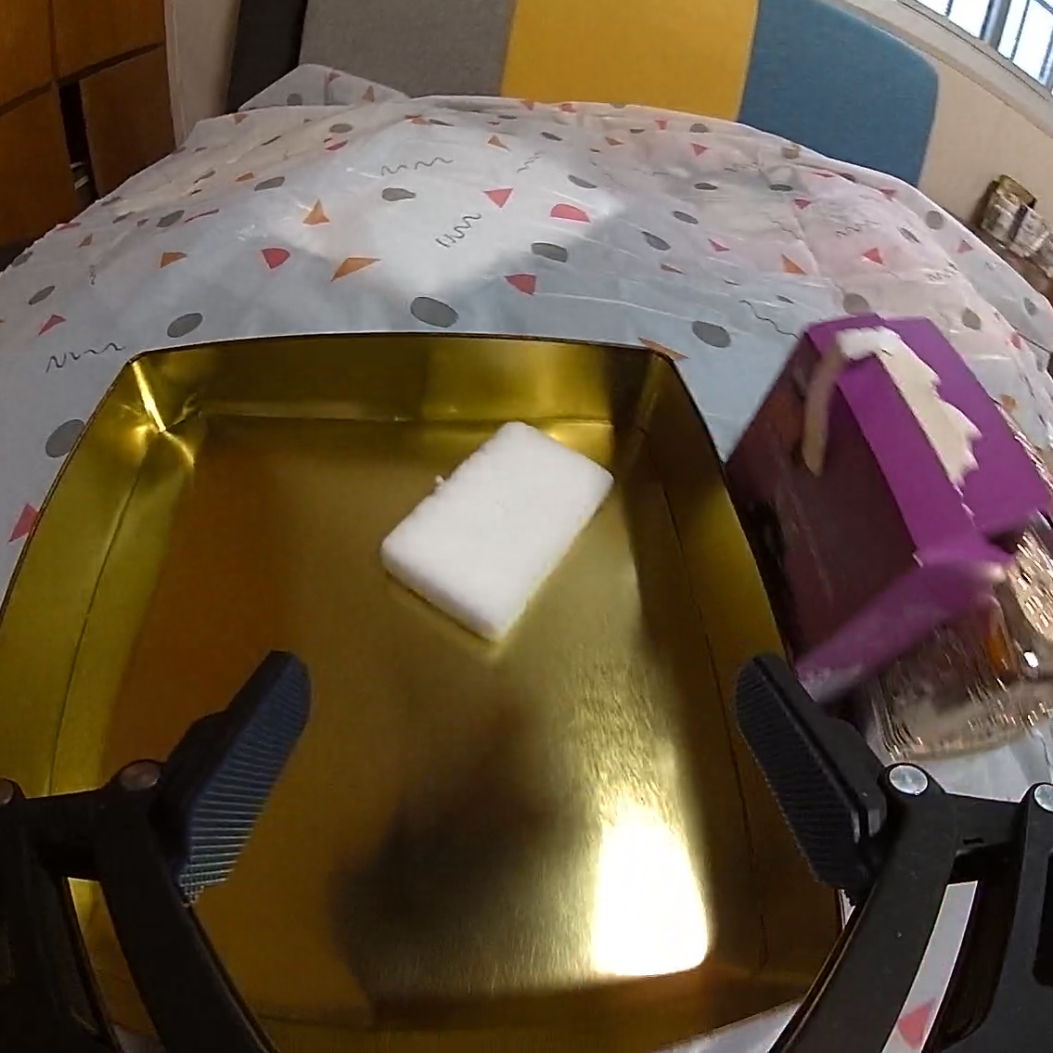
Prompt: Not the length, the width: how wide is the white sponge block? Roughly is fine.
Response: The breadth of the white sponge block is about 59 millimeters.

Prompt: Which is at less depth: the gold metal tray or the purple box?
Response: Of the two, the gold metal tray and the purple box, the one nearest the camera is the purple box.

